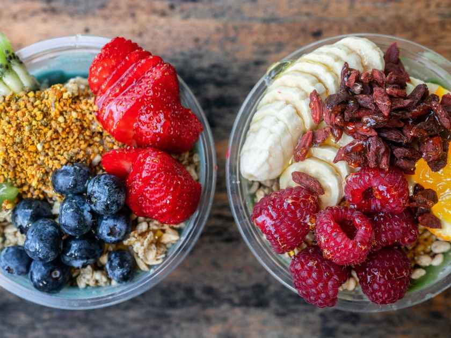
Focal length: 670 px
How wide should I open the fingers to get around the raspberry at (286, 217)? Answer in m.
Width-wise, the raspberry at (286, 217) comes in at 0.021 metres.
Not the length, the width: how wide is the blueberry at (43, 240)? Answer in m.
To fit around the blueberry at (43, 240), the fingers should spread 0.016 metres.
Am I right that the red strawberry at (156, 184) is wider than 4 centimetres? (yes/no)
no
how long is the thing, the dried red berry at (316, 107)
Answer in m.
At full length, the dried red berry at (316, 107) measures close to 0.013 metres.
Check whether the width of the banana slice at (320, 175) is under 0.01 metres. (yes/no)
no
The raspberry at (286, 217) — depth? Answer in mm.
The raspberry at (286, 217) is at a depth of 239 millimetres.
